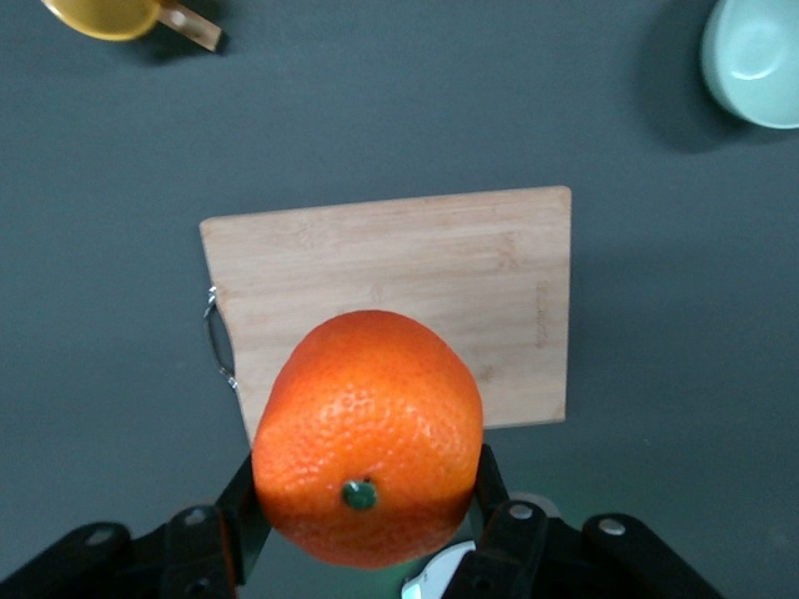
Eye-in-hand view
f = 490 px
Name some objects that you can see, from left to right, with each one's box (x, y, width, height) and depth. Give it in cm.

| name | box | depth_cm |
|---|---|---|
| wooden cutting board | [200, 187, 371, 252] | 44.9 |
| light blue bowl | [702, 0, 97, 129] | 39.7 |

